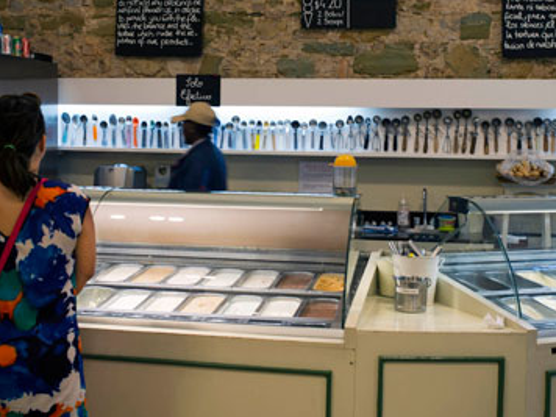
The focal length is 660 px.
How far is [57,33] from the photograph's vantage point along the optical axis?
578 cm

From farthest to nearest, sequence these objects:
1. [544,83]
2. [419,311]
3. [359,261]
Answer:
[544,83]
[359,261]
[419,311]

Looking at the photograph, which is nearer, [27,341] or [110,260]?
[27,341]

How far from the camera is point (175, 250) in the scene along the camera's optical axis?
2.92 metres

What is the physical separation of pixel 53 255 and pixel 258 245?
109cm

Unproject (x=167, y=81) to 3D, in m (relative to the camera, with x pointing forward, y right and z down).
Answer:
(5.29, -0.89, -1.02)

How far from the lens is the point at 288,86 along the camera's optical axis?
5.16 metres

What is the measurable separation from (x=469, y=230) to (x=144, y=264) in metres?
1.41

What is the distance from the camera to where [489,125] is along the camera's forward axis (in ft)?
17.1

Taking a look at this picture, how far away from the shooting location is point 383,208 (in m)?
5.57

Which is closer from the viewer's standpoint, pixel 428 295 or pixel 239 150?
pixel 428 295

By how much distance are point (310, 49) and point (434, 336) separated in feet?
12.2

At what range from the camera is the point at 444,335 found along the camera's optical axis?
229 centimetres

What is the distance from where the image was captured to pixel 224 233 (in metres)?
2.87

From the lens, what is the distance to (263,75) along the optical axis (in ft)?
18.4

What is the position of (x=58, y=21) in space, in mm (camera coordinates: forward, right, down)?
(5773, -1944, -1660)

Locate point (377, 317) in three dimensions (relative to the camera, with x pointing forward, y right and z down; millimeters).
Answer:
(2504, 372, 409)

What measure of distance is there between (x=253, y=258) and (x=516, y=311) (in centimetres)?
108

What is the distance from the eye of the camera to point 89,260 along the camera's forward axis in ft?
6.63

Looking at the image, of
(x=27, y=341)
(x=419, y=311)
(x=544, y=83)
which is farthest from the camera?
(x=544, y=83)

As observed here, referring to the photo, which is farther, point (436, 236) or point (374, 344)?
point (436, 236)

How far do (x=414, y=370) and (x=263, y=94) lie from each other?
3.31 meters

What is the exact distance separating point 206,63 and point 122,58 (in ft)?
2.51
